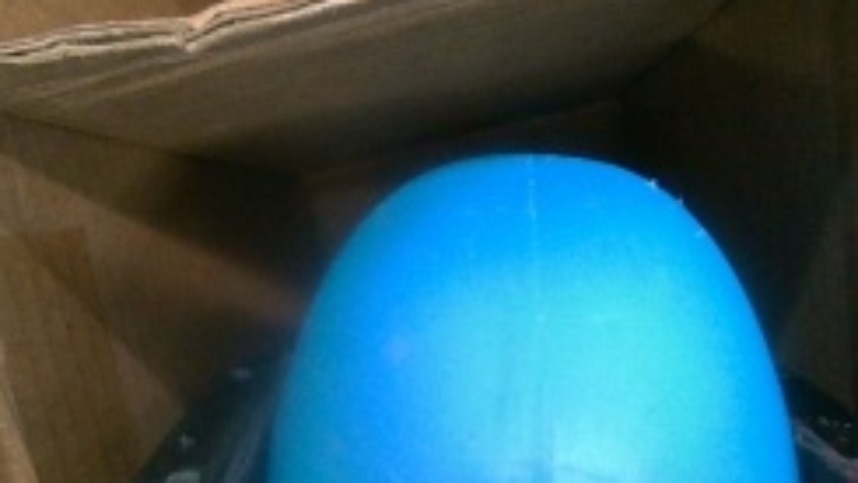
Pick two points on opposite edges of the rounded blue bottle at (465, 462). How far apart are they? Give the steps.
True size ~ 5.2 cm
Edges: (269, 464), (791, 460)
Size in the image = sqrt((791 - 269)**2 + (464 - 460)**2) = 522 px
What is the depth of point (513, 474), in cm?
6.7
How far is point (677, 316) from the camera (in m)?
0.075
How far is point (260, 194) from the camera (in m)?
0.173
